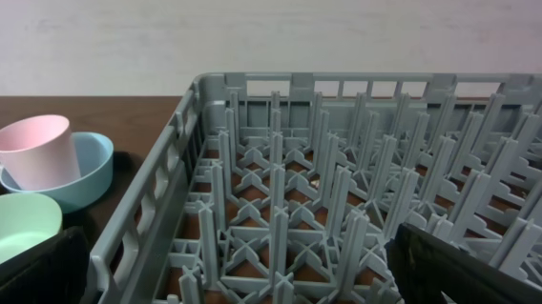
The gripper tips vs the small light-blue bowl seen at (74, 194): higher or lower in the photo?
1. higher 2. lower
2. lower

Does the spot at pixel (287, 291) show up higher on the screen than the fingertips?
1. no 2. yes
1. no

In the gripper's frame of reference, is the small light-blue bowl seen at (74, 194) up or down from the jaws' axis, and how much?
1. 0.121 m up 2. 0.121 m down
2. 0.121 m down

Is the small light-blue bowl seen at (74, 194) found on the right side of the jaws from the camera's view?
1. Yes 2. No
2. No

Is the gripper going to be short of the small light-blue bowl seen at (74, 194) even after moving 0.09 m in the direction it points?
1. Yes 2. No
1. Yes

